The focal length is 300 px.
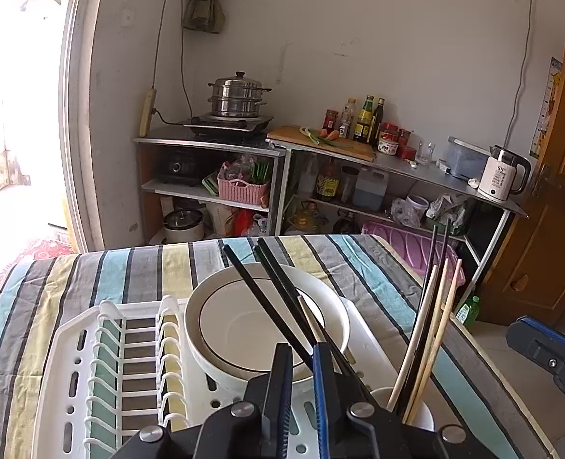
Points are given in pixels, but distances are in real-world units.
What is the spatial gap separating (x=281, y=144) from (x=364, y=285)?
2.799 feet

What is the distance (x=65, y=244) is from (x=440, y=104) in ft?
7.675

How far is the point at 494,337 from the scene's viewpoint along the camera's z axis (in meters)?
1.308

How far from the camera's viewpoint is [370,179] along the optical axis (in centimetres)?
145.5

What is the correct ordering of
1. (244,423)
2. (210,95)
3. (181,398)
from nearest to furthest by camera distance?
(244,423) < (181,398) < (210,95)

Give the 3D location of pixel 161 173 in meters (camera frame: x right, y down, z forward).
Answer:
(-0.633, -0.311, 1.456)

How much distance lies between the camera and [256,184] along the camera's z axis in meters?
1.298

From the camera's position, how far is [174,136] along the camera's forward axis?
126.9cm

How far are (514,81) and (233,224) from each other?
1.798 metres

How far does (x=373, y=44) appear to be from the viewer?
1.285m

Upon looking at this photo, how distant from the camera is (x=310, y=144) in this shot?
3.780ft

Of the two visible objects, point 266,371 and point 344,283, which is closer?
point 266,371

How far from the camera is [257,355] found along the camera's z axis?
0.761 ft

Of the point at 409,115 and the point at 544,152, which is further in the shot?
the point at 409,115

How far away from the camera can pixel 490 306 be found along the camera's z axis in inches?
53.03

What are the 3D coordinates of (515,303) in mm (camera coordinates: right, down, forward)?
(1361, 380, 1304)

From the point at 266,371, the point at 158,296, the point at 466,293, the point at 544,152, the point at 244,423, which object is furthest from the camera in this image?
the point at 466,293

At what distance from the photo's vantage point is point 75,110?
927 mm

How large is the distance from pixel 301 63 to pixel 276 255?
1.325m

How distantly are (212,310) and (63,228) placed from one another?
1865 mm

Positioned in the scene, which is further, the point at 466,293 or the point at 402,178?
the point at 402,178

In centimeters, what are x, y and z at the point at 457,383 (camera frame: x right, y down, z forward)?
(22.3, 18.9, 29.1)

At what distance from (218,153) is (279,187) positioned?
38.8 cm
